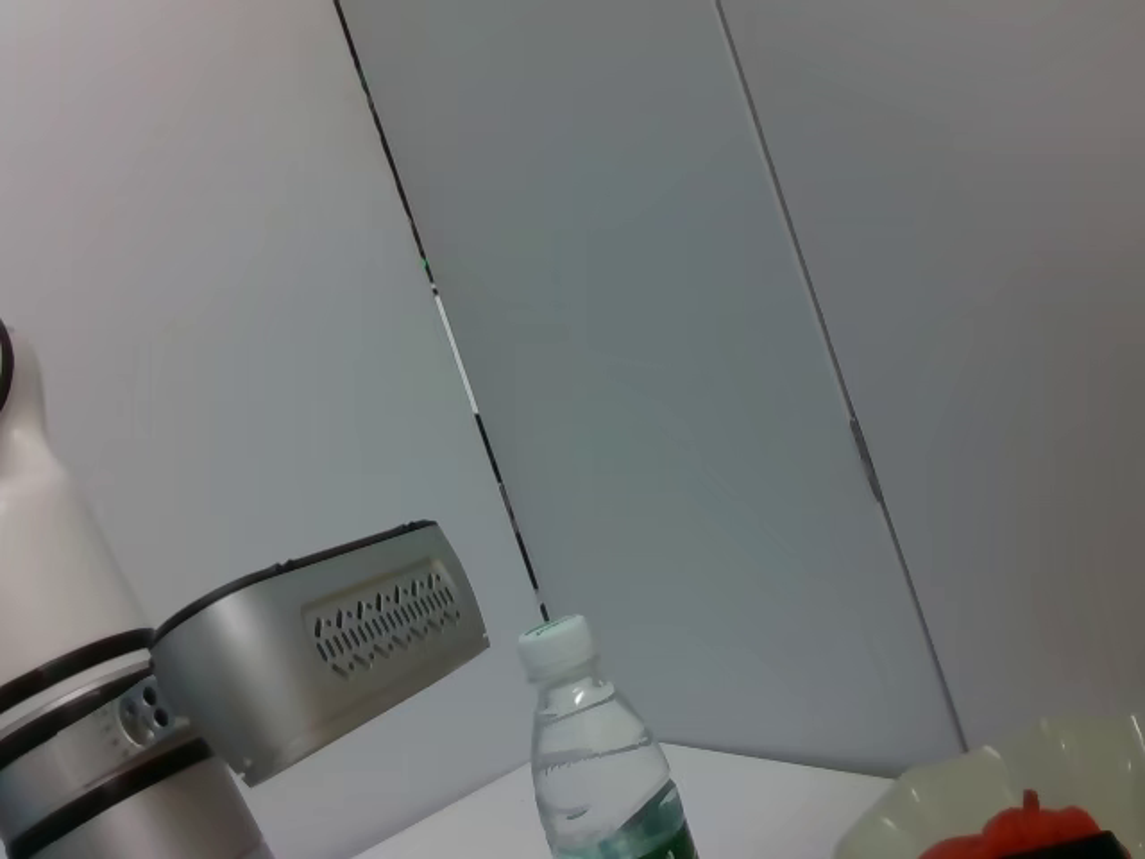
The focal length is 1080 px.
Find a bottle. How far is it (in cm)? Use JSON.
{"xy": [600, 772], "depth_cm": 45.2}
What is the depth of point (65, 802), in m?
0.307
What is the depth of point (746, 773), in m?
0.721
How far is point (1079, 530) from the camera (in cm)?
50.0
